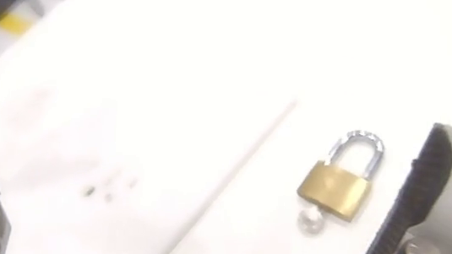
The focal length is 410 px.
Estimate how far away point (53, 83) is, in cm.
52.1
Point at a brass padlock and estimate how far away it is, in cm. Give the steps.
Pixel: (335, 191)
Edges: (314, 166), (364, 199)
Size in the image = √((364 − 314)² + (199 − 166)²) = 60 px
Actual size ≈ 4.5 cm
Depth = focal length × actual size ÷ size in the image = 410 × 4.5 ÷ 60 = 30.8 cm
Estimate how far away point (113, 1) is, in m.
0.593
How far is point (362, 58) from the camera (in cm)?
37.8
